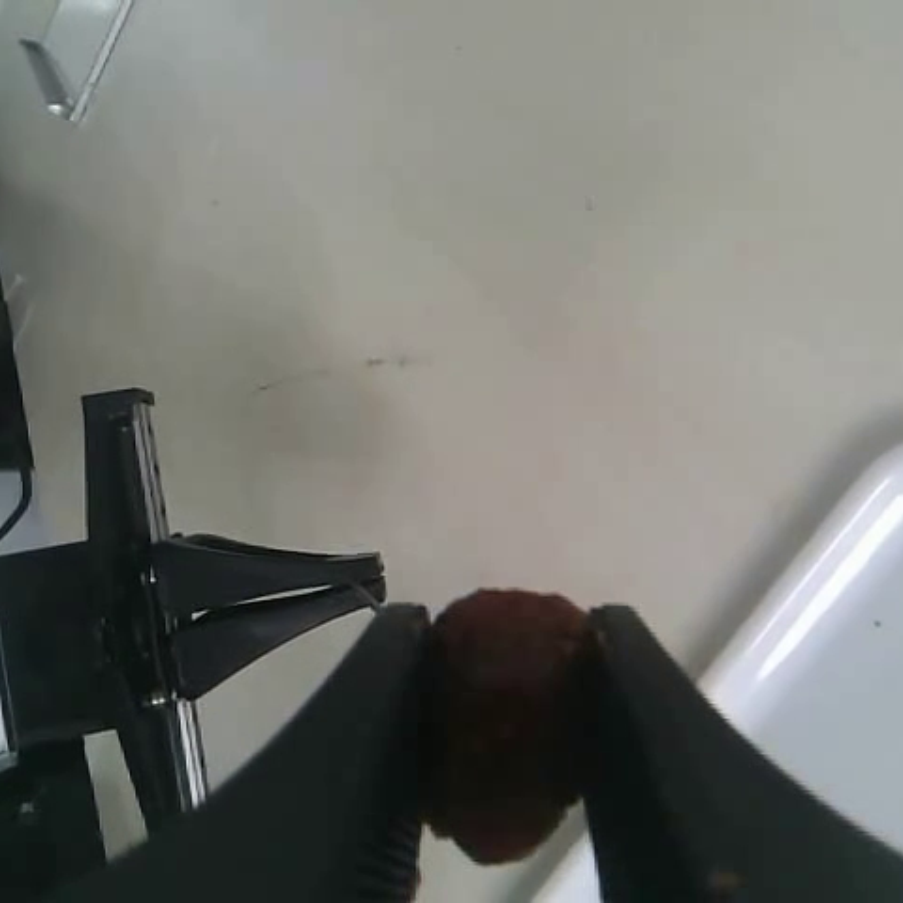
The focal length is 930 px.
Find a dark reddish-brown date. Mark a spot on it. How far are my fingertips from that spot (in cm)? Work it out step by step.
Where the fingertips would meet: at (500, 660), depth ~ 12.0 cm
Dark reddish-brown date: at (506, 715), depth ~ 10.1 cm
Forward = object depth - fingertip depth = 10.1 - 12.0 = -1.9 cm
Right of the fingertips ~ 0.1 cm
Down from the fingertips ~ 0.1 cm
Total distance = sqrt(forward**2 + right**2 + down**2) = sqrt((-1.9)**2 + 0.1**2 + 0.1**2) = 1.9 cm
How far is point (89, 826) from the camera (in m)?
0.556
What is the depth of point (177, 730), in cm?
27.8
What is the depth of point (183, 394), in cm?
65.0
